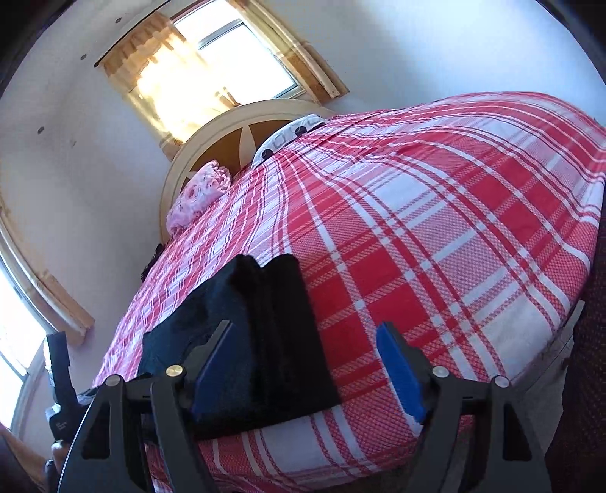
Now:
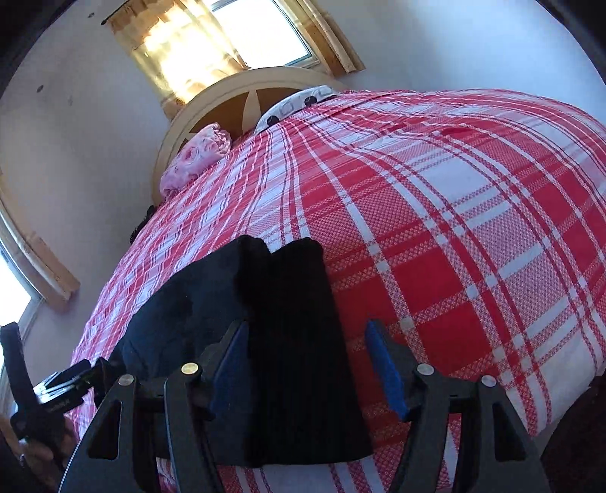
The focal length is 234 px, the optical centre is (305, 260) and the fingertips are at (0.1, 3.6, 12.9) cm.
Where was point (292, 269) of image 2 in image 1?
[276, 277]
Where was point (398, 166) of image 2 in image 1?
[358, 189]
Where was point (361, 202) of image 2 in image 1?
[328, 223]
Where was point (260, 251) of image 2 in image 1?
[252, 267]
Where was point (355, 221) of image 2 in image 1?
[323, 237]
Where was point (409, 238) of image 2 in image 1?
[361, 244]
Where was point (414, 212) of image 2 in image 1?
[365, 224]
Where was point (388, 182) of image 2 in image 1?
[349, 204]
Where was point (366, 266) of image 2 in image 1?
[329, 268]
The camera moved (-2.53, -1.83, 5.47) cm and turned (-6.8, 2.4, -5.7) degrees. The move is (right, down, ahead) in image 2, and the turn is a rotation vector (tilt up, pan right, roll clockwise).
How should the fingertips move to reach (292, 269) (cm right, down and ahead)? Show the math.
In image 1: (276, 277)
Lens distortion: small
With the camera's turn undone = (276, 277) rotated by (6.8, -2.4, 5.7) degrees = (266, 246)
Parallax in x = 266 − 292 = -26 px
Pixels from centre = 266 − 305 = -39 px
Depth = (focal length × move right − pixels from centre × move ahead) ÷ parallax = (234 × (-2.53) − (-39) × 5.47) ÷ (-26) = (-592.02 − (-213.33)) ÷ (-26) = -378.69 ÷ (-26) = 14.6 cm
Right of the camera = (x − centre x) × depth ÷ focal length = (292 − 305) × 14.6 ÷ 234 = -0.8 cm
Down from the camera = (y − centre y) × depth ÷ focal length = (269 − 260) × 14.6 ÷ 234 = 0.6 cm
From the fingertips = (right, down, depth) − fingertips = (-0.8, 0.6, 14.6) − (0.1, 3.6, 12.9) = (-0.9, -3.0, 1.7) cm
Between the fingers? no
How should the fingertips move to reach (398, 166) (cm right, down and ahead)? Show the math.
In image 1: (358, 189)
Lens distortion: too large to triangulate
Depth by eye ≈ 18.9 cm
Right of the camera ≈ 8.5 cm
Down from the camera ≈ -8.6 cm
From the fingertips = (right, down, depth) − fingertips = (8.5, -8.6, 18.9) − (0.1, 3.6, 12.9) = (8.4, -12.2, 6.0) cm
Between the fingers? no
